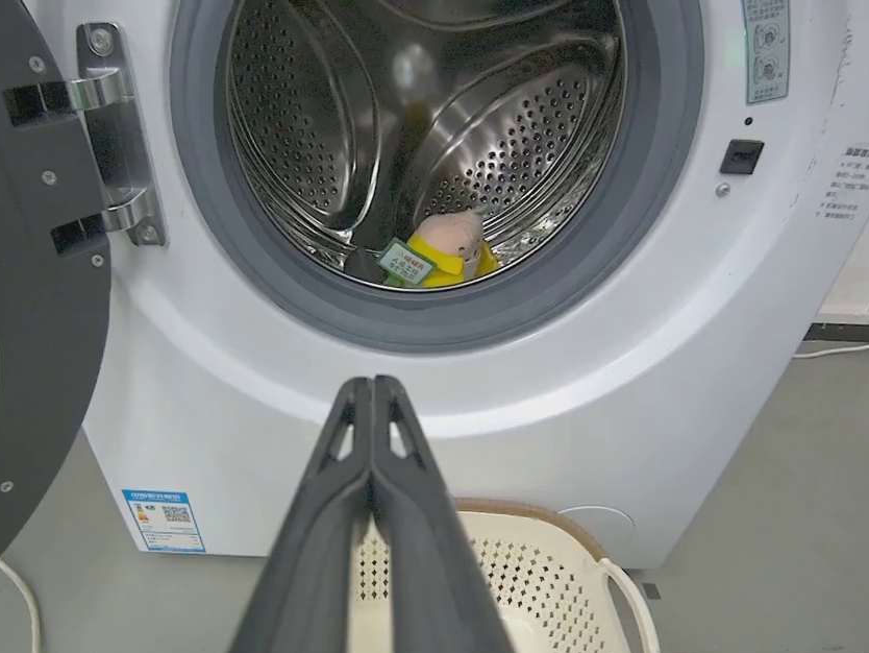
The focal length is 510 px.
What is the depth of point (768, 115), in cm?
31.2
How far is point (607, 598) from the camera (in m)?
0.44
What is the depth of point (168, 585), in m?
0.59
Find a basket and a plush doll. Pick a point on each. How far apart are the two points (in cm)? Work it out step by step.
Basket: at (548, 570), depth ≈ 51.9 cm
Plush doll: at (446, 241), depth ≈ 50.9 cm
Gap across the image ≈ 35.1 cm
Depth gap = 51.9 − 50.9 = 1.0 cm
Distance = √(gap across the image² + depth gap²) = √(35.1² + 1.0²) = 35.1 cm
